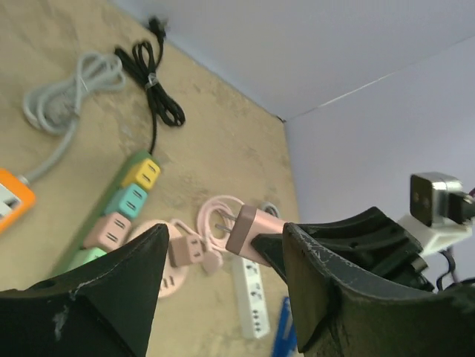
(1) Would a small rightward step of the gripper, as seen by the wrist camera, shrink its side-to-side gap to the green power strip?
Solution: no
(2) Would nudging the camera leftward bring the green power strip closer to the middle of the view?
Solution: yes
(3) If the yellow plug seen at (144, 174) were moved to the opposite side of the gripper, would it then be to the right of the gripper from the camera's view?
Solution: yes
